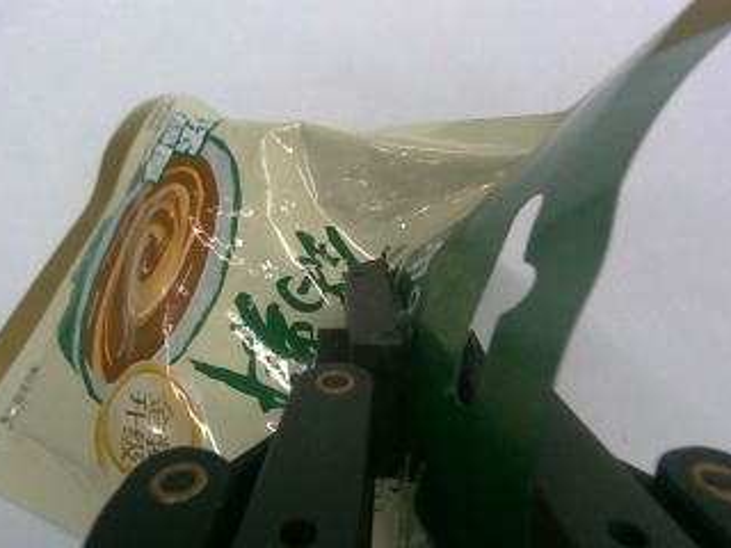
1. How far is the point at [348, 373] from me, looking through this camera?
~3.0 in
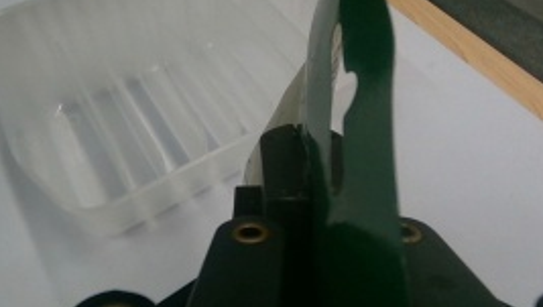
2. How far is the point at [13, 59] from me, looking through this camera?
~11.4 in
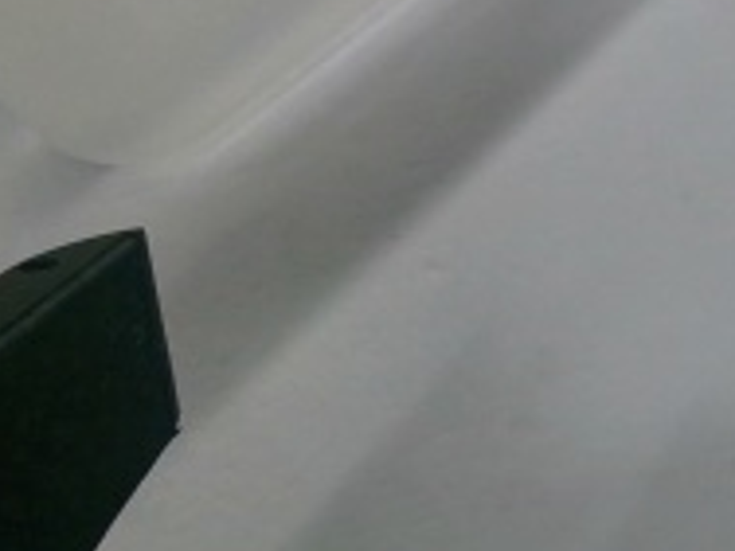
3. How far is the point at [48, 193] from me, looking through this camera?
~6.9 in
